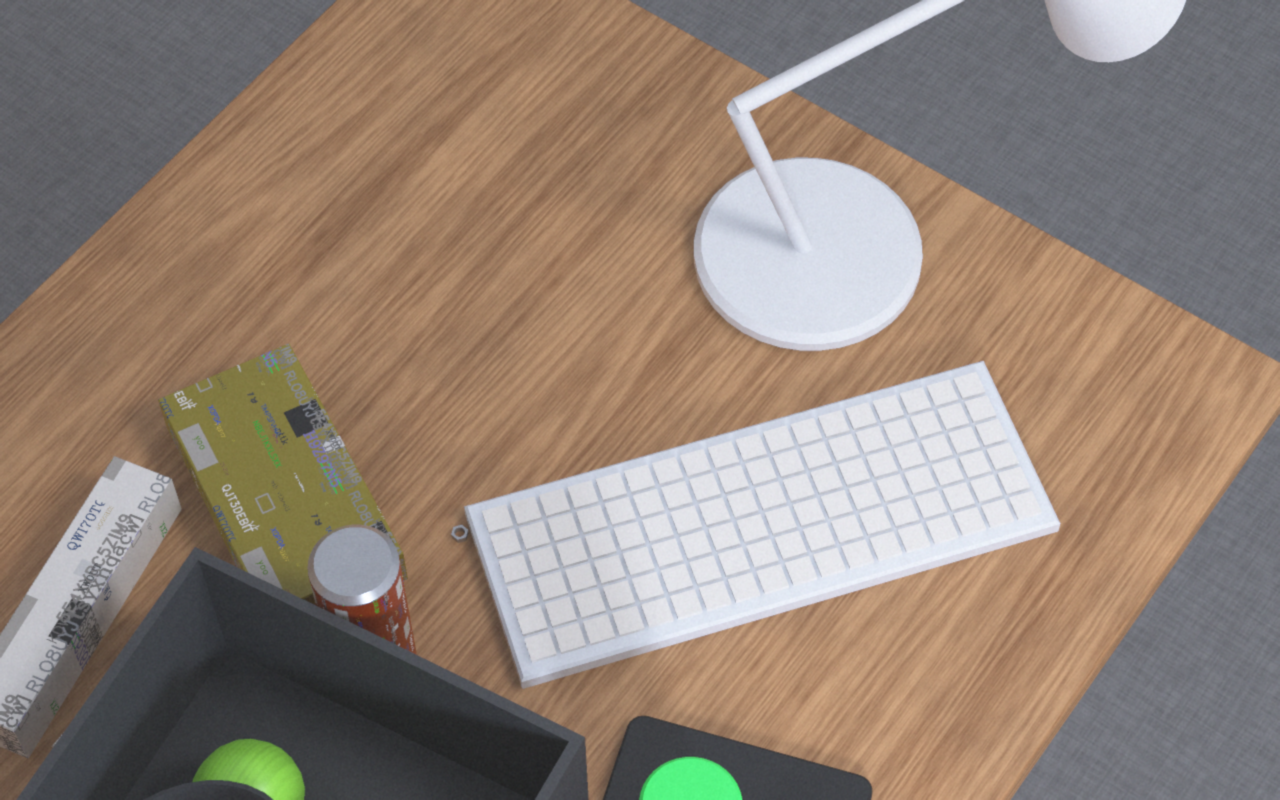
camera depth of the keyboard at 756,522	1.6m
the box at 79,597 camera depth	1.5m
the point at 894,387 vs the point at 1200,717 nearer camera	the point at 894,387
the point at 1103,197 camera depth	2.9m
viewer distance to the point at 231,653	1.5m
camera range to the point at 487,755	1.5m
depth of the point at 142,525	1.5m
